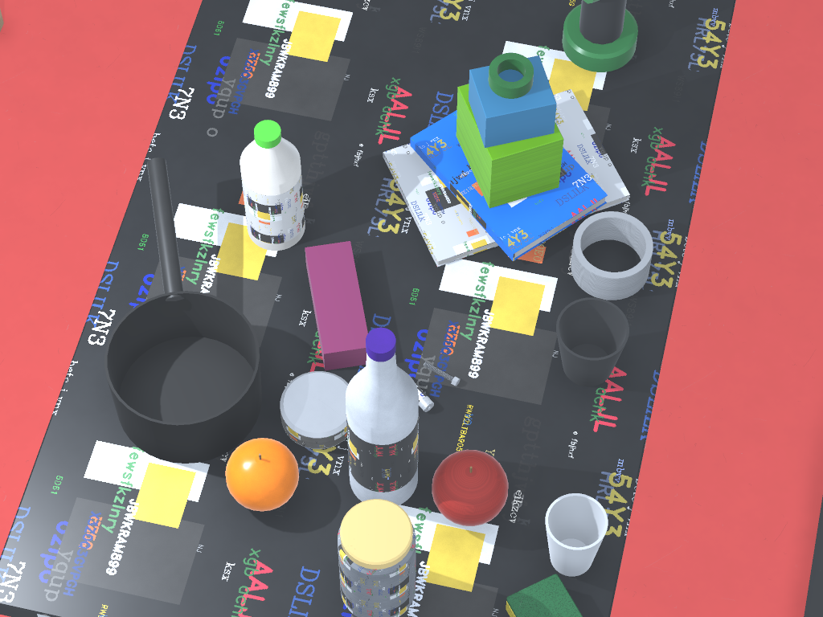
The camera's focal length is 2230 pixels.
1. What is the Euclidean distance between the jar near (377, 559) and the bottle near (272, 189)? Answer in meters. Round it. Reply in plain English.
Straight line: 0.5 metres.
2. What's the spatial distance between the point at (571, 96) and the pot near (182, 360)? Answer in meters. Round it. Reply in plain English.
It comes to 0.6 metres.
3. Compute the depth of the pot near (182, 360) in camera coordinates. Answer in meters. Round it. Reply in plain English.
Looks like 2.5 metres.
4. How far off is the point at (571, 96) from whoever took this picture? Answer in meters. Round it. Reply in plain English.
Approximately 2.7 metres.
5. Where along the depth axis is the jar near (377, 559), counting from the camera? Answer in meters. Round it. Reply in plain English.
Depth: 2.3 metres.
